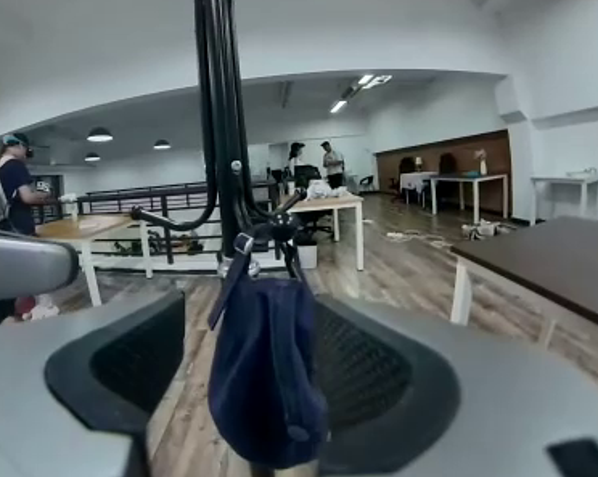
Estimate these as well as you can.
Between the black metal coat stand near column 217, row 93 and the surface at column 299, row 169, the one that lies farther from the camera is the surface at column 299, row 169.
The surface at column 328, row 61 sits 7.3 ft from the camera.
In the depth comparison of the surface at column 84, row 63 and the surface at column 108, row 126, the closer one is the surface at column 84, row 63.
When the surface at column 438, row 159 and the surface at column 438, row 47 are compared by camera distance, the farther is the surface at column 438, row 159.
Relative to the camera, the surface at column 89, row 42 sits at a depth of 5.1 ft.
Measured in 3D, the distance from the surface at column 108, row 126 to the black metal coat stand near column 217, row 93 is 16.3 ft.
